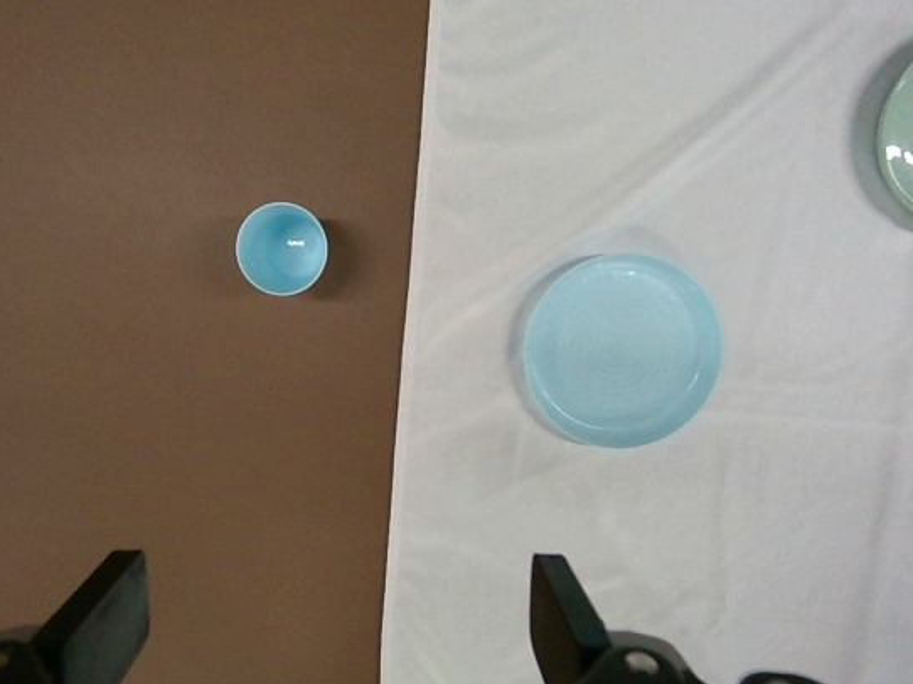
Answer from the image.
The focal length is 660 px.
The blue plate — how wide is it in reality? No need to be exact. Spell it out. Nineteen centimetres.
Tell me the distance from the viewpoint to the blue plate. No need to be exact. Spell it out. Sixty-two centimetres.
